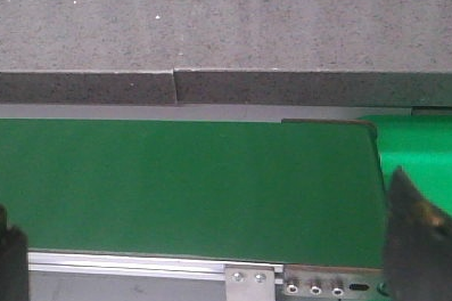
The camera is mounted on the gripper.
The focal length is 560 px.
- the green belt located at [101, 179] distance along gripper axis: 11.8 in
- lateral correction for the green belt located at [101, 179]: left
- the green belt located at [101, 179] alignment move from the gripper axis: left: 3.0 in and down: 6.3 in
